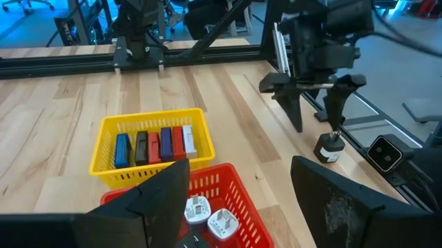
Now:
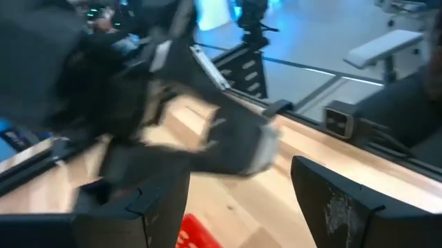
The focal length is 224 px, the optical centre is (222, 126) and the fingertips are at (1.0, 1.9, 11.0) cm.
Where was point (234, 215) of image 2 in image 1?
[258, 184]
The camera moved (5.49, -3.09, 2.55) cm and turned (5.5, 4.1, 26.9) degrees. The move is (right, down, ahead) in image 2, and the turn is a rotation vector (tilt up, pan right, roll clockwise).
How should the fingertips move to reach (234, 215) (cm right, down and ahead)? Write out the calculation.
In image 1: (258, 184)
Lens distortion: small
With the camera's turn undone = (258, 184) rotated by (-5.5, -4.1, -26.9) degrees = (271, 186)
Shift in x = 271 − 234 = 37 px
Pixels from centre = 271 − 222 = 49 px
Depth = (focal length × move right − pixels from centre × move ahead) / shift = (224 × 5.49 − 49 × 2.55) / 37 = (1229.76 − 124.95) / 37 = 1104.81 / 37 = 29.9 cm
Right of the camera ≈ 1.6 cm
Down from the camera ≈ 12.1 cm
Offset = (right, down, depth) − fingertips = (1.6, 12.1, 29.9) − (1.0, 1.9, 11.0) = (0.6, 10.2, 18.9) cm
Would closing now pinch that exact spot? no
